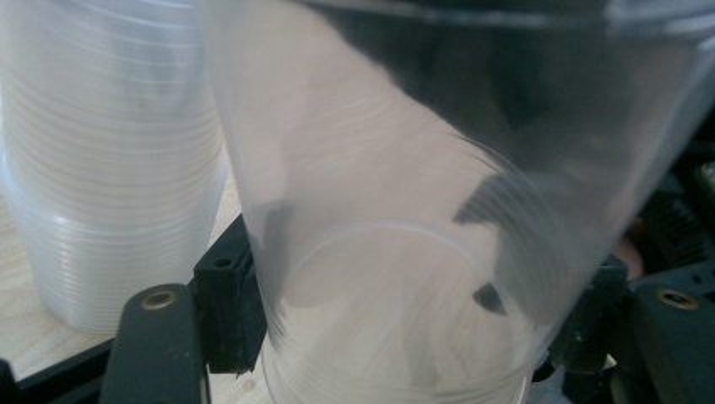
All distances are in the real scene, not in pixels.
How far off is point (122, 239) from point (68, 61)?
62mm

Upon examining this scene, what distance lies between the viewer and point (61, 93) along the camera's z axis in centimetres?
9.1

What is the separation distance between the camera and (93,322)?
16.5cm

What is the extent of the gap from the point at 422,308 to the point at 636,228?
0.148 metres

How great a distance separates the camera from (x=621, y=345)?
0.221 ft

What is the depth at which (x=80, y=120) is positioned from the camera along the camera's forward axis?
3.73 inches

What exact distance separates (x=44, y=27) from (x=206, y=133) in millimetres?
40

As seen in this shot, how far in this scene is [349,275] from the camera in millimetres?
75

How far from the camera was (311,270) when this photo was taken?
76mm

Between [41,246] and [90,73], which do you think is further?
[41,246]

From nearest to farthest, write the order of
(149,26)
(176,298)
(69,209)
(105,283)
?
(176,298)
(149,26)
(69,209)
(105,283)

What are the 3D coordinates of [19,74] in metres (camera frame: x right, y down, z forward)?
(-0.083, -0.031, 0.090)

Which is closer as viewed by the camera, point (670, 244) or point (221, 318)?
point (221, 318)

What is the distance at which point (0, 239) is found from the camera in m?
0.181

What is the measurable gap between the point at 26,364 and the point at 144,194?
113mm

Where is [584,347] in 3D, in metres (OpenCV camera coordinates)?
(0.046, 0.029, 0.073)

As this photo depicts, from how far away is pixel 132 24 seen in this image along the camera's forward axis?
3.35 inches

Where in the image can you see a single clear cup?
(405, 253)
